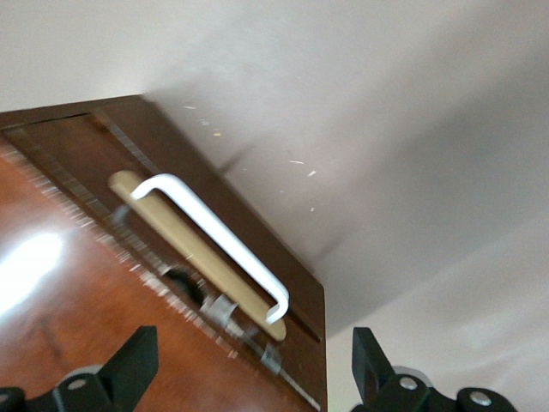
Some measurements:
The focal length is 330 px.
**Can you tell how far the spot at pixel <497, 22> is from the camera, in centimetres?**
32.7 cm

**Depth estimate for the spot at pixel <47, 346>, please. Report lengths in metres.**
0.269 m

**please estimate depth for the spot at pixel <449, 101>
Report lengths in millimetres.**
359 mm

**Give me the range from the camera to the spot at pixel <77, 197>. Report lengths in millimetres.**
224 mm

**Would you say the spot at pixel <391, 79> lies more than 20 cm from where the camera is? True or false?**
True

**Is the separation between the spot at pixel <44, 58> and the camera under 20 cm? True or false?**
False

